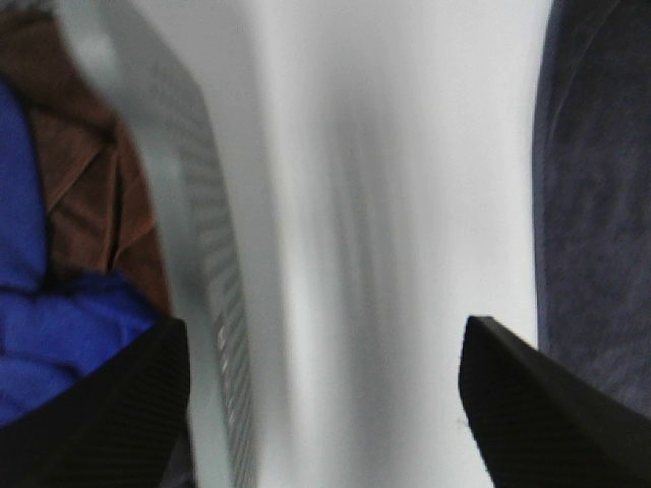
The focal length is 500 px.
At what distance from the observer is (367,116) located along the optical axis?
305 millimetres

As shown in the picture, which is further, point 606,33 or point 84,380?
point 606,33

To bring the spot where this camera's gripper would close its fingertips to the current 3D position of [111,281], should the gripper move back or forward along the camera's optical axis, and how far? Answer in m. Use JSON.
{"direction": "forward", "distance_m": 0.129}

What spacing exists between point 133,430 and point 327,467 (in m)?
0.261

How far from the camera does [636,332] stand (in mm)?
316

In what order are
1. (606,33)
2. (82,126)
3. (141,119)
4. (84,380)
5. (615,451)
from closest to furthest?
(615,451) < (84,380) < (141,119) < (82,126) < (606,33)

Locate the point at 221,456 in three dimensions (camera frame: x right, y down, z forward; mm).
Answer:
(-30, 70, 150)

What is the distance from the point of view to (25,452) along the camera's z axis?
6.6 centimetres

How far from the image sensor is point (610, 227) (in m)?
0.312

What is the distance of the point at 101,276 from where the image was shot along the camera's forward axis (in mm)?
251

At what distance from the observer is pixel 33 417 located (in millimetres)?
76

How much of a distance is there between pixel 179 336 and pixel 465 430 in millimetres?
263

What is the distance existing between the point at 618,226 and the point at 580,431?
0.281 metres

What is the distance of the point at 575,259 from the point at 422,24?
0.562 feet

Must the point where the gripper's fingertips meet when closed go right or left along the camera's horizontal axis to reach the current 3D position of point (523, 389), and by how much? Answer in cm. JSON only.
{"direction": "right", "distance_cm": 3.5}

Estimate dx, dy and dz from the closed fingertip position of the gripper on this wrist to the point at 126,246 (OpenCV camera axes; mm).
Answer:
(-99, -19, 132)

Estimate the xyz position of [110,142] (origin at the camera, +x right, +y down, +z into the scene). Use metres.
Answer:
(-0.106, -0.039, 0.252)

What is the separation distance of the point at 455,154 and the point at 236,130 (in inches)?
5.28

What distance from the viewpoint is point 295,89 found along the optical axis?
0.303 metres

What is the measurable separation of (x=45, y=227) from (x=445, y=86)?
232 mm

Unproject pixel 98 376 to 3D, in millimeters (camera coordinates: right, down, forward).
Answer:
(-40, 27, 89)

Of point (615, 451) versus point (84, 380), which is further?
point (84, 380)

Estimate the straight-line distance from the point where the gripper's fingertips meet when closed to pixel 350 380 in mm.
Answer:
207

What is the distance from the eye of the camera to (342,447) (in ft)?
1.044

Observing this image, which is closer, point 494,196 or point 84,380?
point 84,380

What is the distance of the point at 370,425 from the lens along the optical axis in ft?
1.042

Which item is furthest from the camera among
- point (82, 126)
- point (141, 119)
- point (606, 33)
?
point (606, 33)
